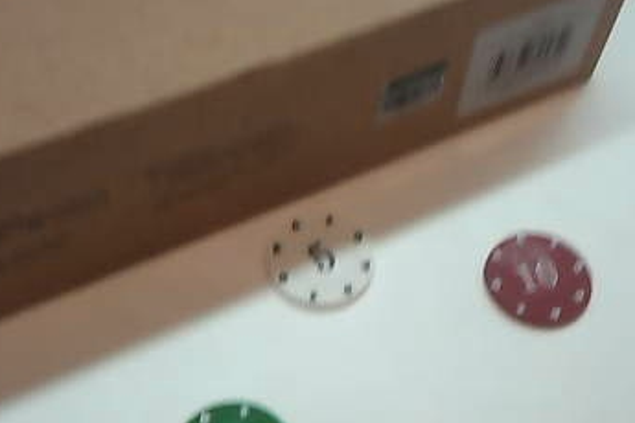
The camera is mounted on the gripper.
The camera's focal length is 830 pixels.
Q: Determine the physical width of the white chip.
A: 36 millimeters.
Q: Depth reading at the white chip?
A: 294 millimeters.
